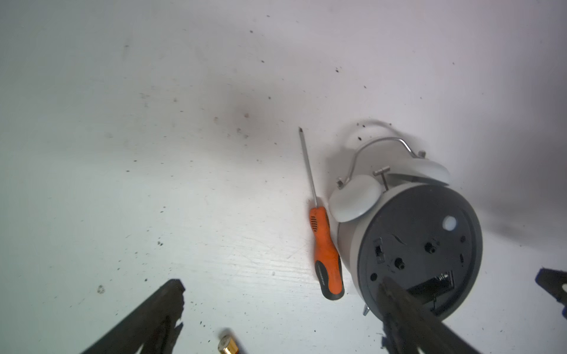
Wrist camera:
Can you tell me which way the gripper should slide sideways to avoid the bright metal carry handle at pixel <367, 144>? left
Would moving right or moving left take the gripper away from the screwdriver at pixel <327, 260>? left
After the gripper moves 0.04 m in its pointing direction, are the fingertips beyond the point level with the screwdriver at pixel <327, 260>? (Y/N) N
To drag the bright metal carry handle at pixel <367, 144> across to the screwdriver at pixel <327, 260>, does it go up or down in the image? down
